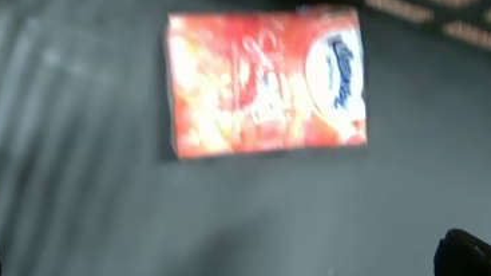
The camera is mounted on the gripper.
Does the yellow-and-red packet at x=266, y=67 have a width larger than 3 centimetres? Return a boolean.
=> true
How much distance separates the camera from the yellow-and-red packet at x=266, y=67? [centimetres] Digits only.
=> 15.9
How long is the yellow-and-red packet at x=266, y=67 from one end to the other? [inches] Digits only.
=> 2.8
